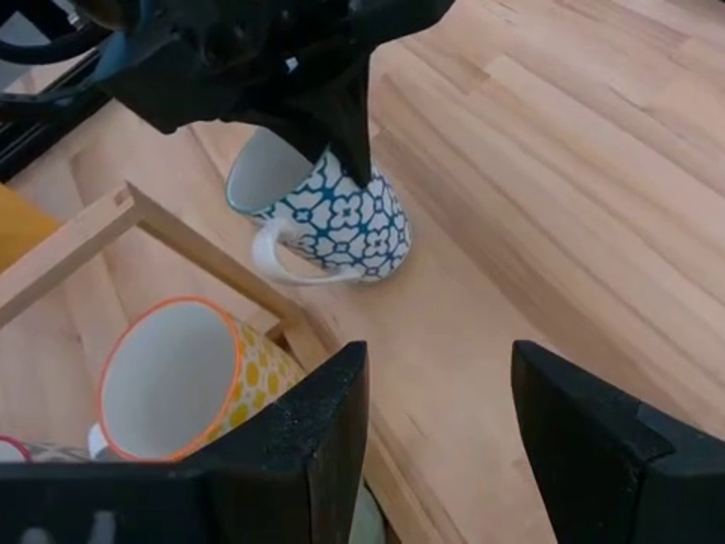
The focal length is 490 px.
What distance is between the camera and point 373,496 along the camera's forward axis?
0.939 ft

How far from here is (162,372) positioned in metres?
0.29

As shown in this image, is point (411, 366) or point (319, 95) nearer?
point (319, 95)

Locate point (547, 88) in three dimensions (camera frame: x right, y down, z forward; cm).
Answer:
(14.6, -14.4, 37.6)

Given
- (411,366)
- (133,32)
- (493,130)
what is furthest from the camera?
(493,130)

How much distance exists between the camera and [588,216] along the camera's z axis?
0.32 m

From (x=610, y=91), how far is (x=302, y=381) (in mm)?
367

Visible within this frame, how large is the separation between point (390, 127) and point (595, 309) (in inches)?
8.92

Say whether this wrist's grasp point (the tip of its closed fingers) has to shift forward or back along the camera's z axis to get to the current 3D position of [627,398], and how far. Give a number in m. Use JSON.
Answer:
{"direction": "back", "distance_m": 0.034}

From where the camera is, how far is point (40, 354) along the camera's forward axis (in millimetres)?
458

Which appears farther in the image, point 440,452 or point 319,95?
point 440,452

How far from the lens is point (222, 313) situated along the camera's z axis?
25.8 cm

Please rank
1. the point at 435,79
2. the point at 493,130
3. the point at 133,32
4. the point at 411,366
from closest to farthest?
1. the point at 133,32
2. the point at 411,366
3. the point at 493,130
4. the point at 435,79

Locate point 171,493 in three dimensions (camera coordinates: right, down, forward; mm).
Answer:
(-14, 16, 36)

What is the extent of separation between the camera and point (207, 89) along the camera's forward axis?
7.91 inches

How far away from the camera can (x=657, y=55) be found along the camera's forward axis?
35.2 cm

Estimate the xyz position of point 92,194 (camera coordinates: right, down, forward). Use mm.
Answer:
(-279, -81, 533)

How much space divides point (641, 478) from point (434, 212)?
0.32 metres

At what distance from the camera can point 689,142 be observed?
31.5 centimetres

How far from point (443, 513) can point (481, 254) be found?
16.7 centimetres

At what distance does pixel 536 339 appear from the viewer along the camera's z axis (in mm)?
300

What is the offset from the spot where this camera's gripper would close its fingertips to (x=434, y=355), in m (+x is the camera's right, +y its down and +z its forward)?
(0.029, 0.036, 0.213)

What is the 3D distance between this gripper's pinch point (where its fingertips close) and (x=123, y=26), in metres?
0.17

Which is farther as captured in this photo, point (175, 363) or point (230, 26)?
point (175, 363)

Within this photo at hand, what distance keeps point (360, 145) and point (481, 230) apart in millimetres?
122

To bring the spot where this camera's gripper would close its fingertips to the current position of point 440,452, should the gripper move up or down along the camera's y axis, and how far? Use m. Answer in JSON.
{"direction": "down", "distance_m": 0.090}

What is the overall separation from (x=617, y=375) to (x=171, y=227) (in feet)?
0.84
